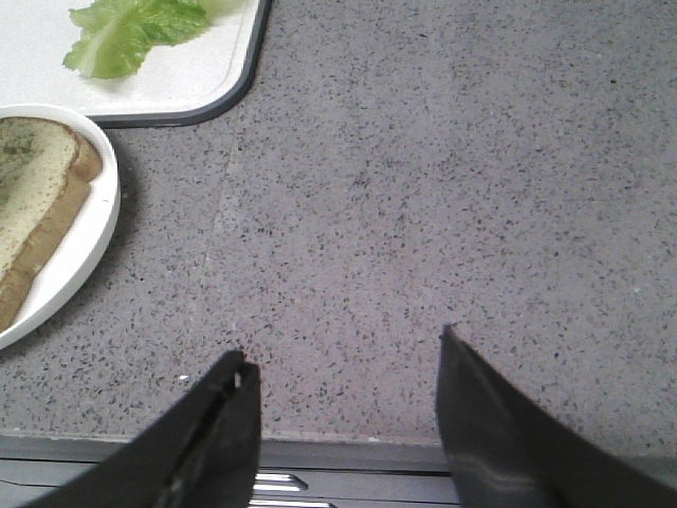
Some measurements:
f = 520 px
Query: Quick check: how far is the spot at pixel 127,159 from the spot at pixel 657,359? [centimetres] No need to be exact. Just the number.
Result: 32
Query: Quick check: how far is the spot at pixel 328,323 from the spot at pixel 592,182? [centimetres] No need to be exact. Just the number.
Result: 16
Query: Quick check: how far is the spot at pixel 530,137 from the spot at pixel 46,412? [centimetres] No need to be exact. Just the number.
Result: 30
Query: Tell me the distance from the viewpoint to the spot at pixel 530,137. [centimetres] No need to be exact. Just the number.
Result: 31
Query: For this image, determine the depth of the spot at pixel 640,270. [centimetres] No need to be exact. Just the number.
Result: 25
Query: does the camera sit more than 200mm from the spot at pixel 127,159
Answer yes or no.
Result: yes
